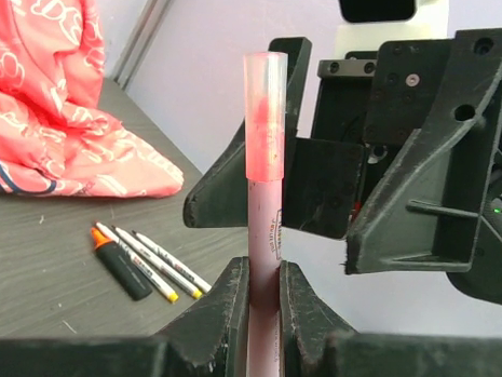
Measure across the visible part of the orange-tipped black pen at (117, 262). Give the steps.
Real span ≈ 10.0 cm
Edges: (90, 230), (146, 296)
Span in pixels = √((146 − 90)² + (296 − 230)²) = 87 px
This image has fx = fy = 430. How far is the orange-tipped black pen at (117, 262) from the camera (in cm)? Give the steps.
Distance from the camera = focal length × real span ÷ span in pixels = 430 × 10.0 ÷ 87 = 49.4 cm
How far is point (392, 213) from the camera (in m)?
0.138
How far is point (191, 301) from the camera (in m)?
0.498
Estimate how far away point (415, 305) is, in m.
0.681
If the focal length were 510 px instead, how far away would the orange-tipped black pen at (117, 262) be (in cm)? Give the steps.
Distance from the camera = focal length × real span ÷ span in pixels = 510 × 10.0 ÷ 87 = 58.6 cm
